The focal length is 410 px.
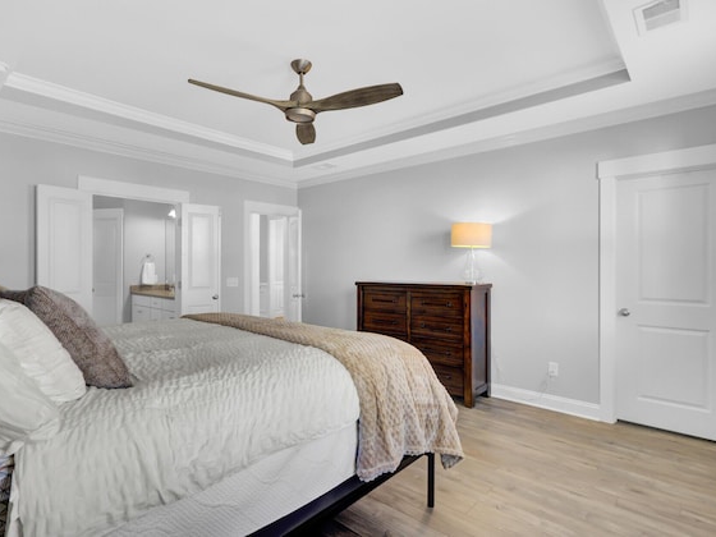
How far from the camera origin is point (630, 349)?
11.1 feet

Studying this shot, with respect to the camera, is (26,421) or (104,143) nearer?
(26,421)

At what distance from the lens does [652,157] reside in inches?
127

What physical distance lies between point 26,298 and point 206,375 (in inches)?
27.8

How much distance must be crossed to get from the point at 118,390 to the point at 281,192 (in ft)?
15.1

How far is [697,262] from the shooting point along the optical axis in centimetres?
310

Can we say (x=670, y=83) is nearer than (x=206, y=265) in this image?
Yes

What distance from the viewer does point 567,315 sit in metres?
3.64

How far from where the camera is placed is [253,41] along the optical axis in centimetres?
252

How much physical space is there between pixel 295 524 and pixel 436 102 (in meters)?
3.19

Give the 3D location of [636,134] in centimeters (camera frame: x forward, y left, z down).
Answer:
(331, -217, -105)

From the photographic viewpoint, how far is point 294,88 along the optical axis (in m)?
3.19

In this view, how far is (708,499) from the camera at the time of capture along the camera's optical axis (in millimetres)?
2299

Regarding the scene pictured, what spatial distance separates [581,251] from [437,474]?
2242mm

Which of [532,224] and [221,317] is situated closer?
[221,317]

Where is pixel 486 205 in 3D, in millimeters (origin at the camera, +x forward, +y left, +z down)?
(4111, -1261, -624)

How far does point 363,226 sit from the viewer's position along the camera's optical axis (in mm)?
5140

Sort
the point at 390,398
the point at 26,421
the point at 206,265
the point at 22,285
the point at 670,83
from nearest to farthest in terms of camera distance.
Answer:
1. the point at 26,421
2. the point at 390,398
3. the point at 670,83
4. the point at 22,285
5. the point at 206,265

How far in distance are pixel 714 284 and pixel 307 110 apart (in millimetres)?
3098

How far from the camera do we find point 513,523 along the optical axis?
2.05m

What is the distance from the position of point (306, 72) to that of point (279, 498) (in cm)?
252

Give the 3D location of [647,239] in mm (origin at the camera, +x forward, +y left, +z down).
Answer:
(3300, -2250, -224)

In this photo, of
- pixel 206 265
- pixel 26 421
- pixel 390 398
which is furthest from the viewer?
pixel 206 265
